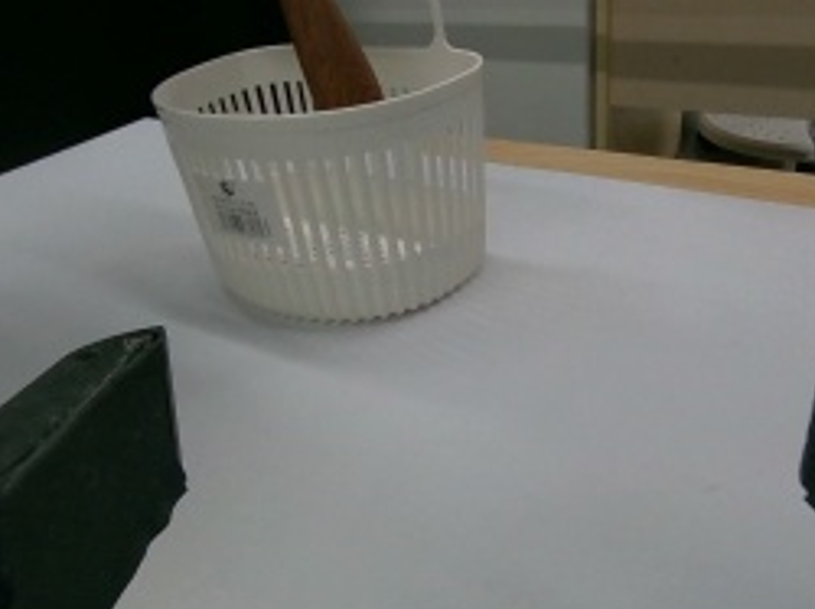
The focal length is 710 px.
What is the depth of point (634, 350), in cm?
29.0
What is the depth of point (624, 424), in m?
0.25
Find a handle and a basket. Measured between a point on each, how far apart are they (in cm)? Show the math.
Handle: pixel (337, 73), depth ≈ 32.5 cm
Basket: pixel (337, 193), depth ≈ 29.1 cm
Offset in the image plane ≈ 6.1 cm
Depth offset = 32.5 − 29.1 = 3.4 cm
Straight-line distance = √(offset in the image plane² + depth offset²) = √(6.1² + 3.4²) = 7.0 cm
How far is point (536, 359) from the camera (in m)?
0.29
